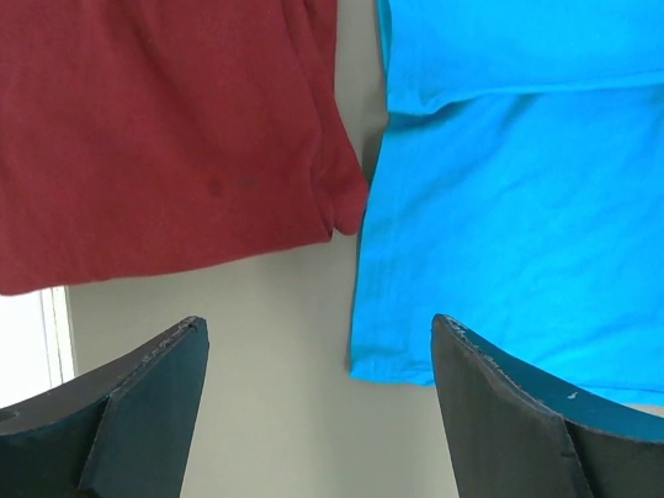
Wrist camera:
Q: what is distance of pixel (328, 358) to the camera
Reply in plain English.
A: I'd estimate 316 mm.
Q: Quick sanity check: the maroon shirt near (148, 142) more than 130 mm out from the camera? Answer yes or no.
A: Yes
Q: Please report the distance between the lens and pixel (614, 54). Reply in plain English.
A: Roughly 273 mm from the viewpoint.
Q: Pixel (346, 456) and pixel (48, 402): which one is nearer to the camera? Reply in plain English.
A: Pixel (48, 402), by the look of it.
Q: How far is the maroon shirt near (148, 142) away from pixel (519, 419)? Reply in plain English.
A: About 251 mm.
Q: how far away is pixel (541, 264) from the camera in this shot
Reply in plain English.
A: Roughly 287 mm.
